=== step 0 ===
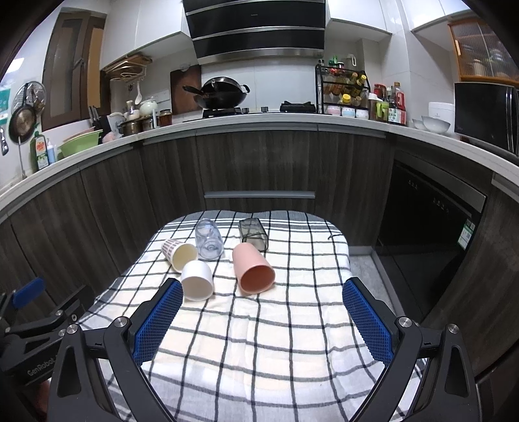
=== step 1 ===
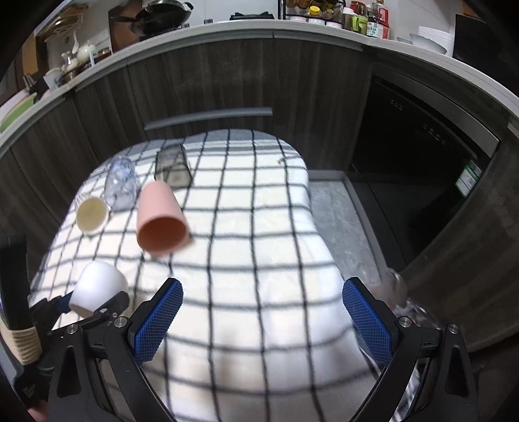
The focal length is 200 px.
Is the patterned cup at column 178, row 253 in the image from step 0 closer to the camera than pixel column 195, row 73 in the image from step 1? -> yes
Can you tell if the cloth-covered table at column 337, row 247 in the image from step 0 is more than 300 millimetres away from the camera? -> yes
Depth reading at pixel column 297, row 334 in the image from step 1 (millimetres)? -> 198 millimetres
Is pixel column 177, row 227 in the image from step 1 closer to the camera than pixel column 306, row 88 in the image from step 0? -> yes
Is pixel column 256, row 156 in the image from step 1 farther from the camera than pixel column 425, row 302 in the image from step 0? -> no
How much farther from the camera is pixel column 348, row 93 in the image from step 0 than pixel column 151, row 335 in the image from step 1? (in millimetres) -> 963 millimetres
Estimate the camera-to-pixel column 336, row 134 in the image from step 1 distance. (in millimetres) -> 830 millimetres
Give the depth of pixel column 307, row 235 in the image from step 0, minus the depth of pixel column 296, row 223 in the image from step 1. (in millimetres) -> 266 millimetres
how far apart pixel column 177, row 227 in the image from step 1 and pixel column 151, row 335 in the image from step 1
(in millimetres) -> 216 millimetres
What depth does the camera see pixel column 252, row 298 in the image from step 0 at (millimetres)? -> 383 millimetres
